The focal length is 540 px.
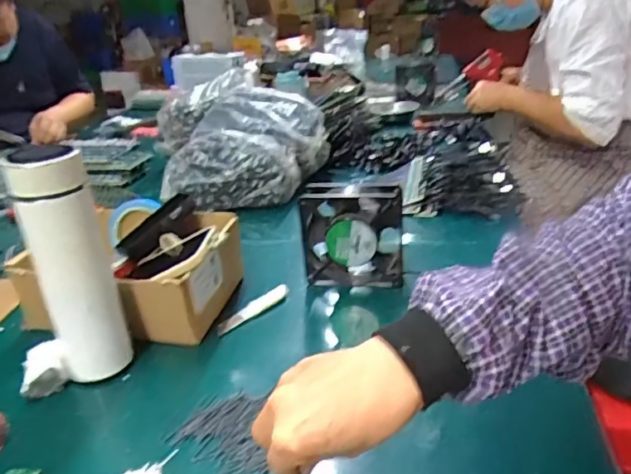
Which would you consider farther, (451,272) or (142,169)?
(142,169)

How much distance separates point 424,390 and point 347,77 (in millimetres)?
1710

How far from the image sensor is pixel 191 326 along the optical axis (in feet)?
1.833

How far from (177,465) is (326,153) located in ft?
2.385

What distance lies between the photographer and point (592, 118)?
1005 mm

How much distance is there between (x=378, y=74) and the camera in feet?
7.223

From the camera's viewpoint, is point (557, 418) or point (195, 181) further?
point (195, 181)

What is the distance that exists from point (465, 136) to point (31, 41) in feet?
3.941

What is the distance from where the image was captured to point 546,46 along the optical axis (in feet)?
3.630

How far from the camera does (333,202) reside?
2.085ft

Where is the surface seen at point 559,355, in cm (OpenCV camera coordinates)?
(15.2, 7.4, 33.7)

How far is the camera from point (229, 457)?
0.426 meters

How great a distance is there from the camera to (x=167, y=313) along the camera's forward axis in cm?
55.3

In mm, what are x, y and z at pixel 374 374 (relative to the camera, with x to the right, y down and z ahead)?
(36, 84, 329)

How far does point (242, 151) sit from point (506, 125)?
68.4 centimetres

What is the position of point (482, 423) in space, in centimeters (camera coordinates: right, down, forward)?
(13.3, 14.9, 43.0)

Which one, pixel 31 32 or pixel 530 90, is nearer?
pixel 530 90

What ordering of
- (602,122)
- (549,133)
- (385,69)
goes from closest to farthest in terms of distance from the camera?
1. (602,122)
2. (549,133)
3. (385,69)

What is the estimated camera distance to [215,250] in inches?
23.03

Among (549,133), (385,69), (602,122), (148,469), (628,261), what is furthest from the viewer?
(385,69)

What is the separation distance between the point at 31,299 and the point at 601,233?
22.31 inches

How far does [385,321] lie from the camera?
65.5 cm

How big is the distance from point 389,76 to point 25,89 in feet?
4.258
